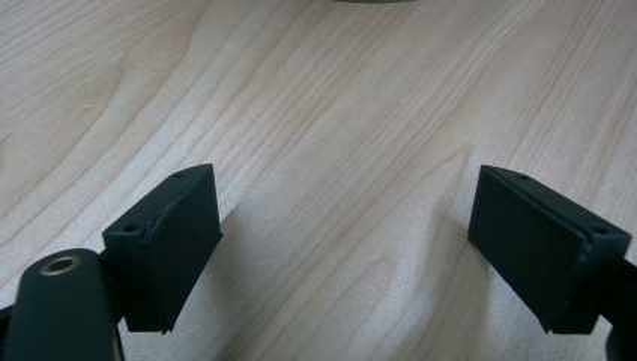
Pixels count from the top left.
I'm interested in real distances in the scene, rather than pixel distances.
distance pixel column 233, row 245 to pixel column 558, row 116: 5.0in
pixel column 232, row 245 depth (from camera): 3.9in
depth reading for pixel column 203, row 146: 4.5in
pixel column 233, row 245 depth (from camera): 3.9in
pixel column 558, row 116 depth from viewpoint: 4.8in
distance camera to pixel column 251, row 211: 4.1in
